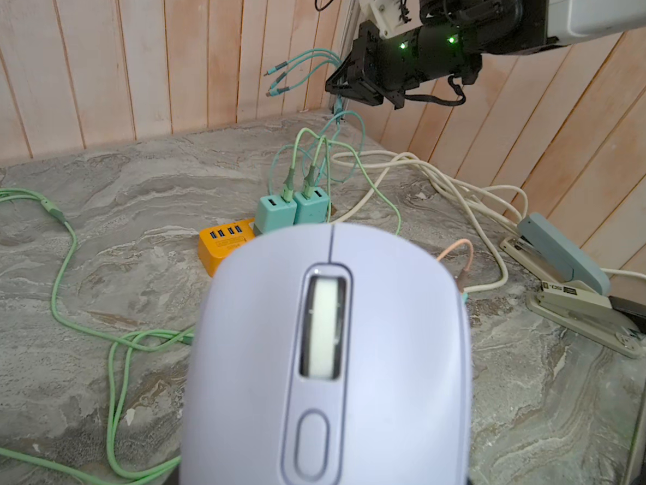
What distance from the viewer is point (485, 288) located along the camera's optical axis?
50.1 cm

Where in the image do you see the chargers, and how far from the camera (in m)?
[276,214], 0.396 m

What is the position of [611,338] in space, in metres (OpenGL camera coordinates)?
(0.377, -0.119, -0.486)

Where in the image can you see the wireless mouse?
[326, 395]

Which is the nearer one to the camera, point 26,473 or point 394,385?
point 394,385

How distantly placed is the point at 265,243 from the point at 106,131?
59.4cm

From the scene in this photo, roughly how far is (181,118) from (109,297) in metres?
0.373

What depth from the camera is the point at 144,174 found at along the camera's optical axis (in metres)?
0.503

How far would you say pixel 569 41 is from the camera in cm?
32.8

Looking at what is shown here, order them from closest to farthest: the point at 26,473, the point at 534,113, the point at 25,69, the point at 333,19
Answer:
the point at 26,473 < the point at 25,69 < the point at 534,113 < the point at 333,19

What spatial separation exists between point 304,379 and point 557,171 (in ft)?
2.350

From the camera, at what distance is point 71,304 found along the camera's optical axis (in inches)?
13.35

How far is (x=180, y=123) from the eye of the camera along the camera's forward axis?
2.078ft

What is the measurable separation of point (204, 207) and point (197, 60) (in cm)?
26.1

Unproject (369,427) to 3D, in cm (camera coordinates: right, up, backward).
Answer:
(0.7, -2.8, -5.7)

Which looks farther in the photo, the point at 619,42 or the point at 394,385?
the point at 619,42

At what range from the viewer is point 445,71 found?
0.411m

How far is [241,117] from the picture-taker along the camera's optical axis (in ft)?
2.362

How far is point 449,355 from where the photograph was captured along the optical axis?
0.065m
